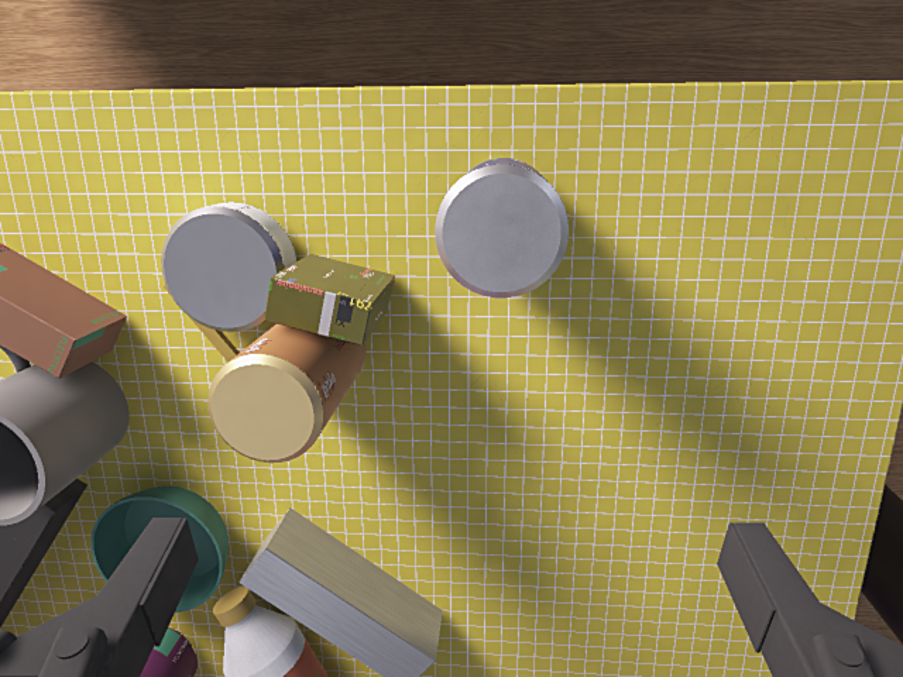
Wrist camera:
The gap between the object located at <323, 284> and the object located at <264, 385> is 0.5 centimeters.
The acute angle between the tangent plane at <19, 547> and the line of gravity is 90°.
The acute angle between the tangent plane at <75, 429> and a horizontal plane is 90°.
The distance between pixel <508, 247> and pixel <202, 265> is 22.1 centimeters.
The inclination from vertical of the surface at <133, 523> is 89°.
